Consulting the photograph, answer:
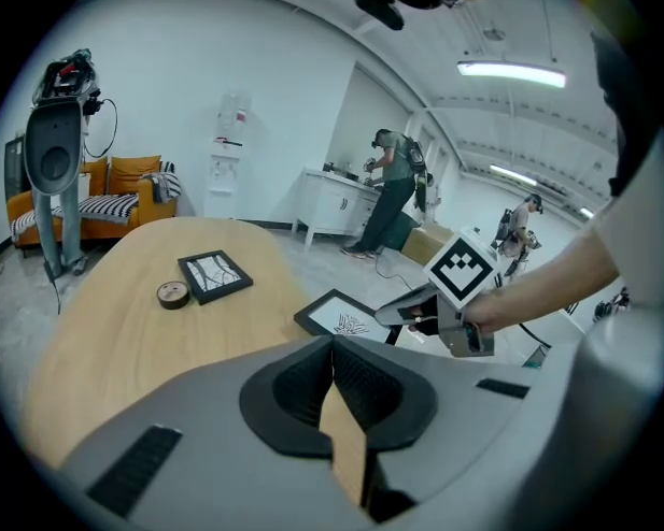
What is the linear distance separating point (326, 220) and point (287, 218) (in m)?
0.553

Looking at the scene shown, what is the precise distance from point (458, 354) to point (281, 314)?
28.7 cm

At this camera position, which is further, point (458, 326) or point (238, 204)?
point (238, 204)

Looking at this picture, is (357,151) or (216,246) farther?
(357,151)

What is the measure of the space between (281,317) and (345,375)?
211mm

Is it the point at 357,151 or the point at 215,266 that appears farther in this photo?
the point at 357,151

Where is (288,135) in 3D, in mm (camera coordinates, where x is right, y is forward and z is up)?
(-462, 1419, 1389)

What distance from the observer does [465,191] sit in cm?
384.7

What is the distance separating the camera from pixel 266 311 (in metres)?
0.276

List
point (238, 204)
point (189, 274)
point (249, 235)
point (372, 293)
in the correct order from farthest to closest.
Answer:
point (238, 204) > point (372, 293) > point (249, 235) > point (189, 274)

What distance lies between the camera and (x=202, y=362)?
0.524 ft

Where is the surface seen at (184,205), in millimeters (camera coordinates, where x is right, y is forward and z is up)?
(-1457, 1211, 579)

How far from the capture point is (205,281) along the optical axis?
270mm

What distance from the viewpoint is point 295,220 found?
6.495ft

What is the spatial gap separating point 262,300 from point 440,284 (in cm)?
29.3

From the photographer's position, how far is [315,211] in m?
1.601

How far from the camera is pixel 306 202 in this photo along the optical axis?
1737 mm

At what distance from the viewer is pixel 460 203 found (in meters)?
4.028

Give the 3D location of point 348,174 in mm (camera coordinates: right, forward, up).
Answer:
(239, 2182, 1340)

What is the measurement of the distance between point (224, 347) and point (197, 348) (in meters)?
0.038

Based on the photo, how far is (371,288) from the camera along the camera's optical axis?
1338 millimetres

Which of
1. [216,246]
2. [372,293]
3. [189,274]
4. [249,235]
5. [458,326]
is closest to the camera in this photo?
[458,326]

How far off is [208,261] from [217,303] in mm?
133
